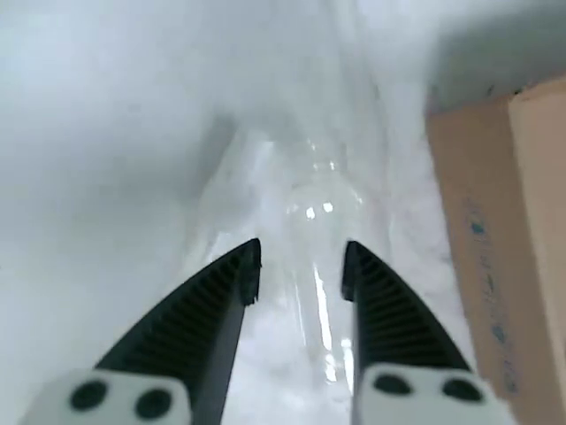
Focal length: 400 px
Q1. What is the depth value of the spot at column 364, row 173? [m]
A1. approximately 0.170 m

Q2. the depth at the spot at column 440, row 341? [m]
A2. approximately 0.090 m

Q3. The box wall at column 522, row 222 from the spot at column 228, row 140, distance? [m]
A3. approximately 0.110 m

